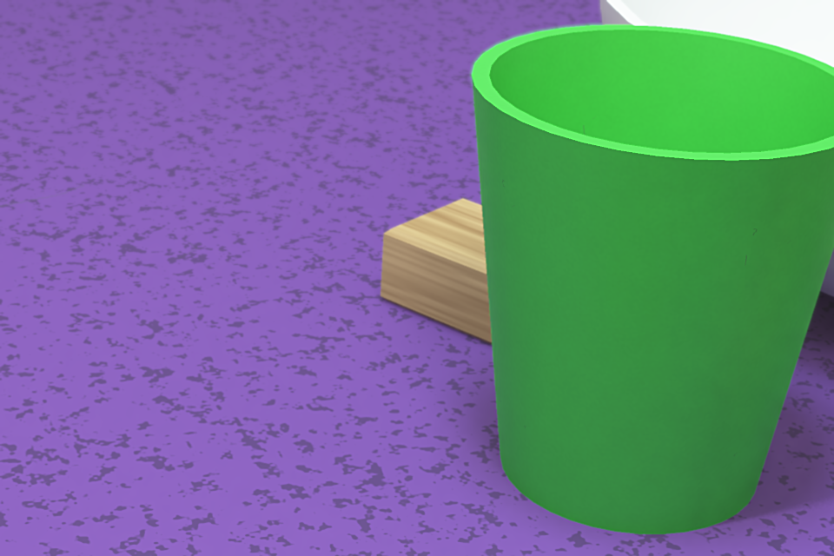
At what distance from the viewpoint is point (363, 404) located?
0.368 m

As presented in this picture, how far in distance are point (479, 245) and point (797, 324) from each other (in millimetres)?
95

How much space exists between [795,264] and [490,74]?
0.062m

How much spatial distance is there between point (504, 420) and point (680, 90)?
71mm

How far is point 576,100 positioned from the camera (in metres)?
0.350

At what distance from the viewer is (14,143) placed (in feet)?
1.589

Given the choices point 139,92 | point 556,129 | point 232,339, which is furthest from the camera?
point 139,92

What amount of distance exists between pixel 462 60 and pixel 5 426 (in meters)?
0.250

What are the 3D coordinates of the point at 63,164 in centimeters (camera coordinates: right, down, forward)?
(-9.0, -2.9, 47.3)

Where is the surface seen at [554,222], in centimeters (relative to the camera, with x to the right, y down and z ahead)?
(2.2, -0.9, 30.4)

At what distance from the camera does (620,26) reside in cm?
35.0

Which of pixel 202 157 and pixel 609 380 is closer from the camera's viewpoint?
pixel 609 380

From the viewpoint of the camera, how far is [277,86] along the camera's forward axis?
1.756 ft

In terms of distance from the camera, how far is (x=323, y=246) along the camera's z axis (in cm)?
43.6

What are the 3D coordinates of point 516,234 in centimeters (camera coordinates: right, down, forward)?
(1.7, -0.7, 31.3)

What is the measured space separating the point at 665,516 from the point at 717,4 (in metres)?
0.196

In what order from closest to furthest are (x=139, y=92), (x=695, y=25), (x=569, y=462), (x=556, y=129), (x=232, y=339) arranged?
(x=556, y=129), (x=569, y=462), (x=232, y=339), (x=695, y=25), (x=139, y=92)

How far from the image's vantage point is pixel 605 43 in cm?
34.8

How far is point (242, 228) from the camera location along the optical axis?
0.443 m

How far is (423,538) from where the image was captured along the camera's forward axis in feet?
1.068

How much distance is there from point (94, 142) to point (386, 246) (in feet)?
0.388

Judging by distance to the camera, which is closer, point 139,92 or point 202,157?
point 202,157
